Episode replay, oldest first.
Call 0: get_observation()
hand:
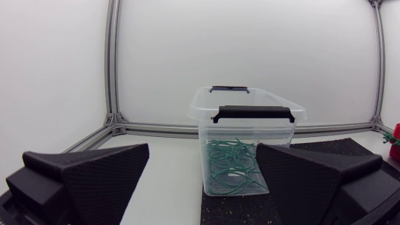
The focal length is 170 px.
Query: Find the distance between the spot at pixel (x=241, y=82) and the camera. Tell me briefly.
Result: 24 inches or so.
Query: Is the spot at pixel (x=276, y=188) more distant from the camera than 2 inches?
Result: yes
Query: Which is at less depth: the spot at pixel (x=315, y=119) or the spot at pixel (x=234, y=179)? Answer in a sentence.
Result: The closer one is the spot at pixel (x=234, y=179).
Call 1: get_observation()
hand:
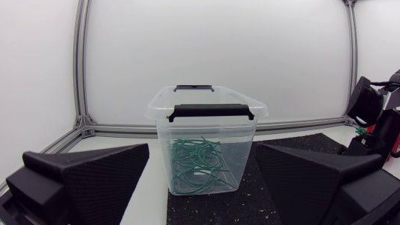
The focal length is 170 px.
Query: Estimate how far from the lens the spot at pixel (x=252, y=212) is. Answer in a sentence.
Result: The spot at pixel (x=252, y=212) sits about 10 inches away.
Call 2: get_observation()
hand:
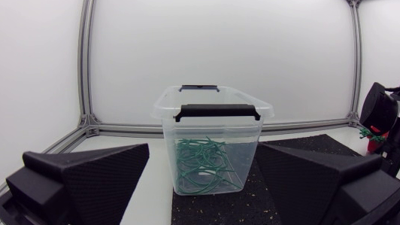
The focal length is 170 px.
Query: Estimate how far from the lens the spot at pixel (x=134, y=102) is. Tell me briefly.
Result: 24 inches, roughly.
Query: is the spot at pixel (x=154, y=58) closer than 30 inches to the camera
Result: yes
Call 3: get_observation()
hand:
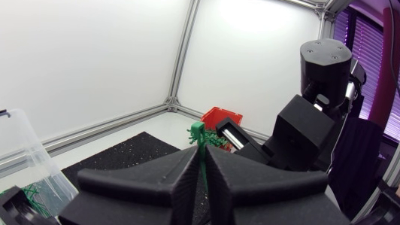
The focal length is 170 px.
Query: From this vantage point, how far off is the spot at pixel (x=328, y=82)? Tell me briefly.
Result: Somewhere near 5 inches.
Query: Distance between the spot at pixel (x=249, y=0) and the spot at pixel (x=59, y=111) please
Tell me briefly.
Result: roughly 38 inches
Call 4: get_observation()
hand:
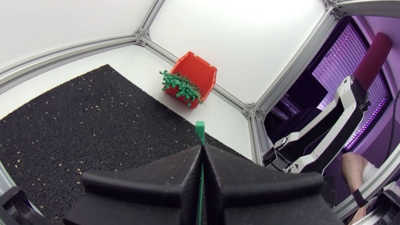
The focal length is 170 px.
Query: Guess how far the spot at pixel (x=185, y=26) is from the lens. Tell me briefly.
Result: 29 inches.
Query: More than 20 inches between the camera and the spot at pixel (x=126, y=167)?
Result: no
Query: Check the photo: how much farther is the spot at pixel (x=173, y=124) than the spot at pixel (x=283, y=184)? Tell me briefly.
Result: Roughly 17 inches farther from the camera.
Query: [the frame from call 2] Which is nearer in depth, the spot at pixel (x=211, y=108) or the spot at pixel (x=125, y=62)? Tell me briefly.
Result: the spot at pixel (x=211, y=108)
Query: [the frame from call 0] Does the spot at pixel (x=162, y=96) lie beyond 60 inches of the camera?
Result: no
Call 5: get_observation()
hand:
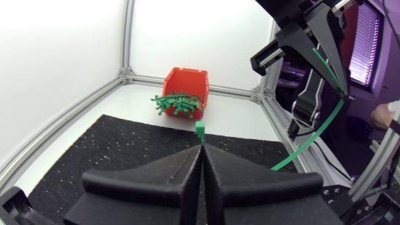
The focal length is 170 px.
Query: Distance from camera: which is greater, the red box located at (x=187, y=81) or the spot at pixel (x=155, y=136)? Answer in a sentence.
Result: The red box located at (x=187, y=81) is farther.
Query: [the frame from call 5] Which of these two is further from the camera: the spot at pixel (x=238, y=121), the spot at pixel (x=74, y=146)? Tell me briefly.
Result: The spot at pixel (x=238, y=121), by depth.
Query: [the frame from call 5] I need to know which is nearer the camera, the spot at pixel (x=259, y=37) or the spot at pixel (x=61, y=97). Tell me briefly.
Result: The spot at pixel (x=61, y=97), it seems.
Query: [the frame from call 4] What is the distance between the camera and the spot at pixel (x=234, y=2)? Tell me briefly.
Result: Close to 26 inches.
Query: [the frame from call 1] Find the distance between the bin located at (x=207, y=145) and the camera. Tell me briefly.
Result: 10 inches.
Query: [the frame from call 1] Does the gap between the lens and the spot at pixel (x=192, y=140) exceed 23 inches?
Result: no
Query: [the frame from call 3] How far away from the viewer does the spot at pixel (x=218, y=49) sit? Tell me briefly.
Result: Roughly 34 inches from the viewpoint.
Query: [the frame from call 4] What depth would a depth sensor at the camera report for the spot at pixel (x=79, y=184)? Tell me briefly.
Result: Close to 8 inches.
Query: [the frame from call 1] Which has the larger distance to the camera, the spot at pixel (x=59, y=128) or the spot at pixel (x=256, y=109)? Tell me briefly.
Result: Looks like the spot at pixel (x=59, y=128).
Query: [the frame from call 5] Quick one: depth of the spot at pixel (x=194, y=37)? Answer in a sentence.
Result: The camera is 29 inches from the spot at pixel (x=194, y=37).
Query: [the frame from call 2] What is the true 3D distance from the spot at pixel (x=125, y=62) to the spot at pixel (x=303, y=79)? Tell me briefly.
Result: Approximately 29 inches.
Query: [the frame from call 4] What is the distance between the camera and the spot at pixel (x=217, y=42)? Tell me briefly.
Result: 30 inches.
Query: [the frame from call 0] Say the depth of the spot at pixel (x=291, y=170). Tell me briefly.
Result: Estimated at 3 inches.
